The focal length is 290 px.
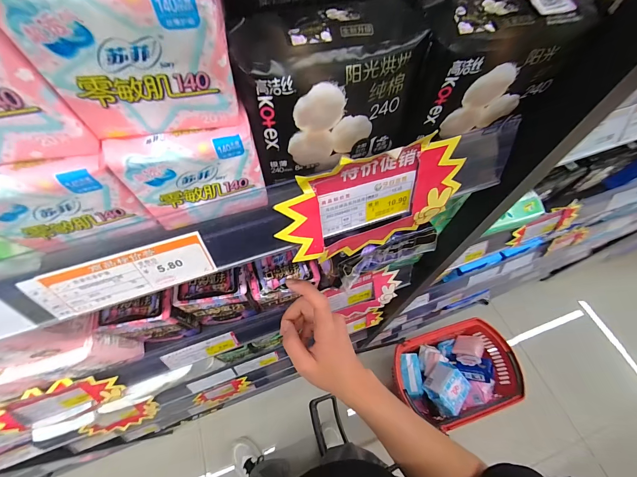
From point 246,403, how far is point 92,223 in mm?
1703

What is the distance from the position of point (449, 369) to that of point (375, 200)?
1.15 m

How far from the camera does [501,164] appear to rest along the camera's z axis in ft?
0.81

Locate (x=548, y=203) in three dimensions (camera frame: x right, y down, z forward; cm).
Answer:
(42.1, -6.5, 52.3)

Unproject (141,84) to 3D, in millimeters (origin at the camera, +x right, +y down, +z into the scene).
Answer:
(-74, -65, 120)

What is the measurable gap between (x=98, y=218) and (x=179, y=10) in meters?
0.12

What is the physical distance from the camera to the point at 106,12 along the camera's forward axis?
0.10 meters

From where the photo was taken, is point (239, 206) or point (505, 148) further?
point (505, 148)

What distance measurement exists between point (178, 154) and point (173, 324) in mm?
263

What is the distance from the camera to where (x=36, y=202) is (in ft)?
0.47

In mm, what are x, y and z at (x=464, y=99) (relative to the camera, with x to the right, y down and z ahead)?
(91, -87, 178)

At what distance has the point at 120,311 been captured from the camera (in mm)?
313

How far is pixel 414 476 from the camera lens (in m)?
0.35

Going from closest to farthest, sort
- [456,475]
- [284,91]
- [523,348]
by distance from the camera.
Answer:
[284,91], [456,475], [523,348]

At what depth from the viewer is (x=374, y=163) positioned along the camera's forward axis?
0.20 m

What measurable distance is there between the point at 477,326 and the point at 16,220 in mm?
1478

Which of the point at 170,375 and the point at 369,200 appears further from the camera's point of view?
the point at 170,375

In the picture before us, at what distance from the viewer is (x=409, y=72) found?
0.17 metres

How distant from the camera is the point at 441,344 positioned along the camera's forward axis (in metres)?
1.35

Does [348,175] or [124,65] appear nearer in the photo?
[124,65]

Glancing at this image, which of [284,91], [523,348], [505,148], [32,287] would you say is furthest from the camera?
[523,348]

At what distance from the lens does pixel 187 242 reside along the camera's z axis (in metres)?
0.19

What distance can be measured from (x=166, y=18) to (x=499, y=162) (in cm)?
25.7
